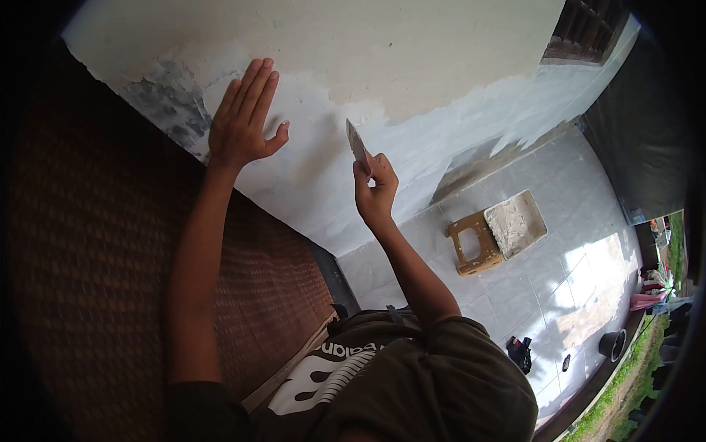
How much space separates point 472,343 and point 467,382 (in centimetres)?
9.9

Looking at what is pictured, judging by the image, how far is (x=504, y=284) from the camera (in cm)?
133.8

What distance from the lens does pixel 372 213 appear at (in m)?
0.367

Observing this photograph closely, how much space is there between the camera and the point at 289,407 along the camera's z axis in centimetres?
20.1

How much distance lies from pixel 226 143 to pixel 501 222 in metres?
1.198

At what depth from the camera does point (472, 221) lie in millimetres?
1153

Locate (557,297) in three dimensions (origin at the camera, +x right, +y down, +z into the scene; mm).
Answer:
(1752, 638, 1256)

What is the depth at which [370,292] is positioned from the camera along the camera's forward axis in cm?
139.9

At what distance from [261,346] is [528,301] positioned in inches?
70.45

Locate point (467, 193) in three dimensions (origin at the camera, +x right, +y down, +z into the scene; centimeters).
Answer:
(88.2, -21.7, 158.1)

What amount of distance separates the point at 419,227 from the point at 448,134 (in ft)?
3.191

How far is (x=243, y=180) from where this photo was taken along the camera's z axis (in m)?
0.428

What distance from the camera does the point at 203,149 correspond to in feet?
0.959

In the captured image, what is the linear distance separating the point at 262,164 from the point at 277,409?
1.340 feet

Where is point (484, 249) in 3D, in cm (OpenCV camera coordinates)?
(69.7, 14.5, 105.3)

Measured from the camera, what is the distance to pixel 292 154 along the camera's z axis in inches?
16.68

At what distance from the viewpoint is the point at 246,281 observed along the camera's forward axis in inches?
23.91

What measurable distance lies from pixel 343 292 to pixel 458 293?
31.74 inches
